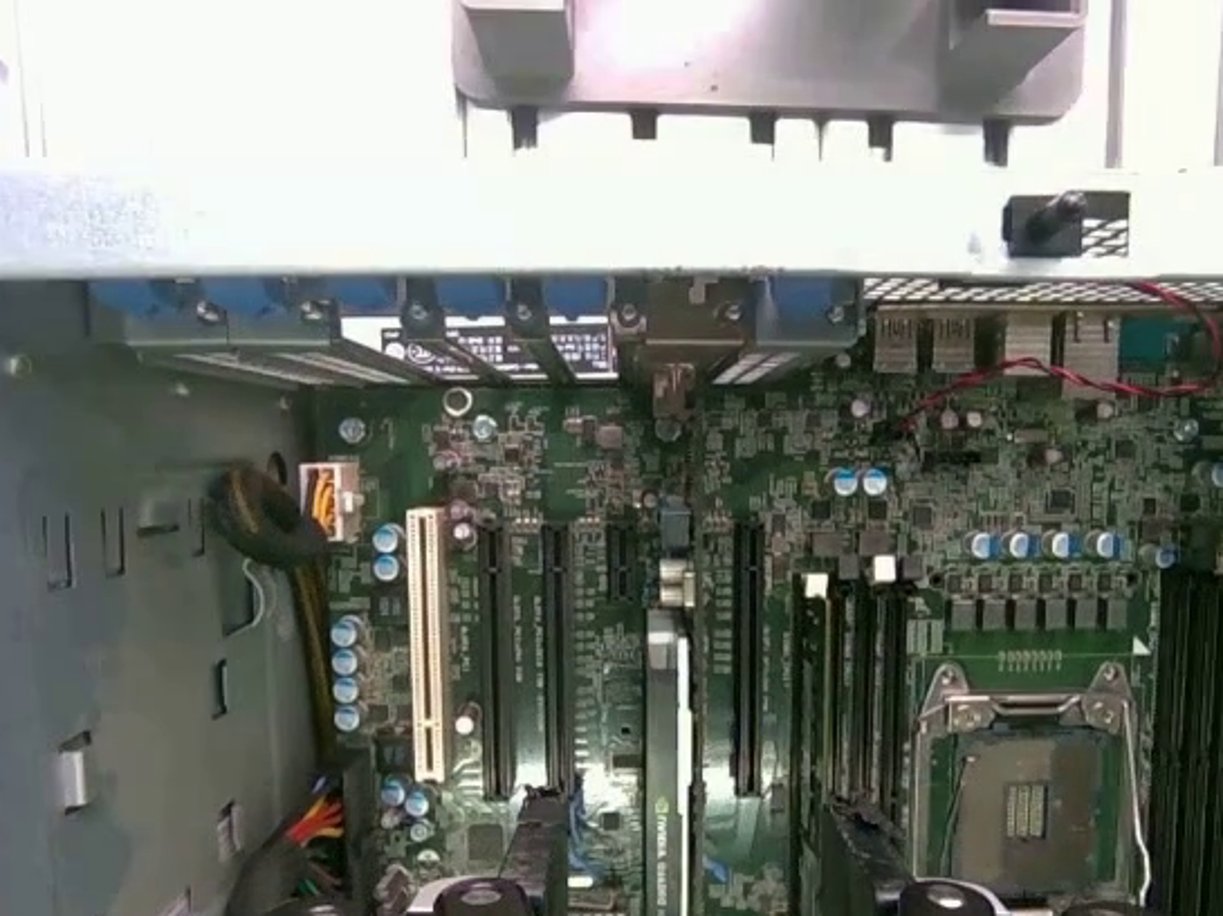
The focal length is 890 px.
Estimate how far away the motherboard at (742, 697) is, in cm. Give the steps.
Real span ≈ 27.4 cm
Edges: (344, 738), (1161, 656)
Span in pixels = √((1161 - 344)² + (738 - 656)²) = 821 px
Distance = focal length × real span / span in pixels = 890 × 27.4 / 821 = 29.7 cm
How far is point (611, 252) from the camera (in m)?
0.131
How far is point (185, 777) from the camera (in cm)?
20.9
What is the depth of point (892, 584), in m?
0.276
